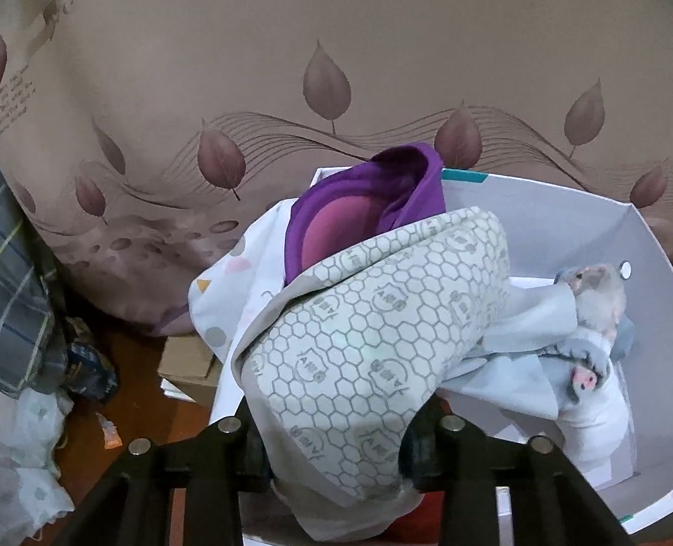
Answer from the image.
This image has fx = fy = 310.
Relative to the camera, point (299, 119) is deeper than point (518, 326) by 19.3 cm.
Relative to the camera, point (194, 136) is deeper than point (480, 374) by 18.7 cm.
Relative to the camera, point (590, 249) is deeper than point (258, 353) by 14.4 cm.
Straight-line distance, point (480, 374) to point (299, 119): 31.7 cm.
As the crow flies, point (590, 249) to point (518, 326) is 18.9 cm.
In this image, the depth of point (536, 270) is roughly 26.1 cm.
